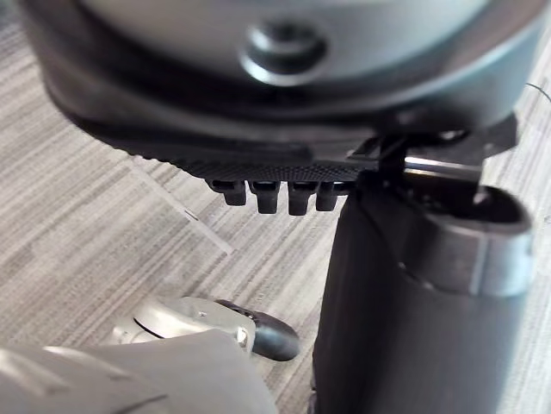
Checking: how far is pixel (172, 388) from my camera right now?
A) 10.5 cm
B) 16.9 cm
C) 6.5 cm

B

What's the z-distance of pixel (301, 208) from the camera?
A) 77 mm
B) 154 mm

B

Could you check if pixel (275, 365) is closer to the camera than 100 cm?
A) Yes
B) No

A

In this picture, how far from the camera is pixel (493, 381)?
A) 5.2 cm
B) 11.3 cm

A

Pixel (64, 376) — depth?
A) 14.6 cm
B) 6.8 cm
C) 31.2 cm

A

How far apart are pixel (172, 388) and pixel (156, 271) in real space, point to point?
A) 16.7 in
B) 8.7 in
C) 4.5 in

A

